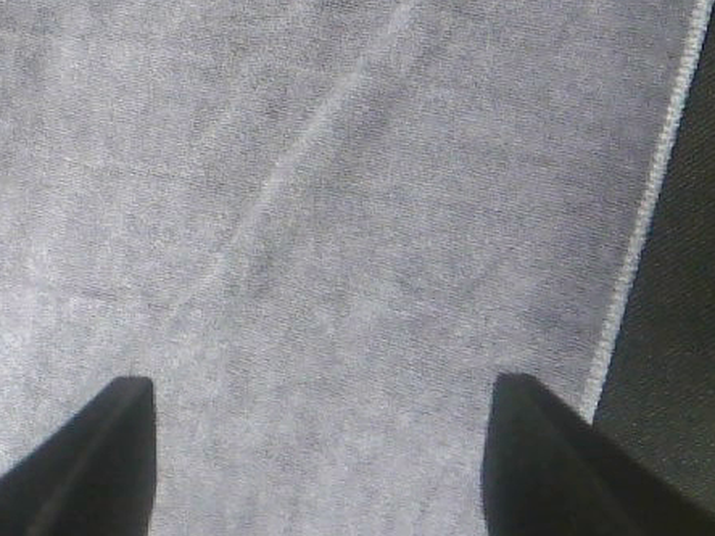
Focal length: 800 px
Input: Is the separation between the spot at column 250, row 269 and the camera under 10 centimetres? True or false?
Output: false
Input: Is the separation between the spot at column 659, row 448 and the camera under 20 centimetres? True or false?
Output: false
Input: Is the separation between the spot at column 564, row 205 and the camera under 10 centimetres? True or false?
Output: false
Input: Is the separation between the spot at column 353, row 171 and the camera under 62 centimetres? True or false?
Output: true
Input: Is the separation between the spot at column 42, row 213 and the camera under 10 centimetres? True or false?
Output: false
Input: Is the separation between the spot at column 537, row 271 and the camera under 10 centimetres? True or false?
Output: false
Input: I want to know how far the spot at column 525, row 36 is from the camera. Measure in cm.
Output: 29.5 centimetres
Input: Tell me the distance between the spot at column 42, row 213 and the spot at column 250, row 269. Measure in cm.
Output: 9.6 centimetres
